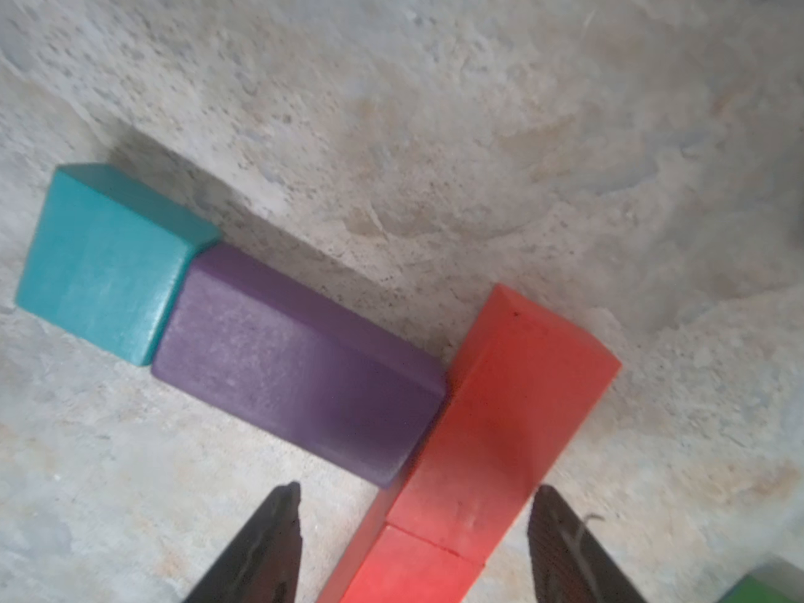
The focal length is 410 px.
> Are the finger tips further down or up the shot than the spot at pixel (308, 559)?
The finger tips are further up in the shot.
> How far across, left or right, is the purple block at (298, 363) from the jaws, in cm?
I'd say 2.6 centimetres left.
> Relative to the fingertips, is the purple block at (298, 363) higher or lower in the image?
In the image, the purple block at (298, 363) appears higher than the fingertips.
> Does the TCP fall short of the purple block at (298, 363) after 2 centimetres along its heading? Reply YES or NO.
NO
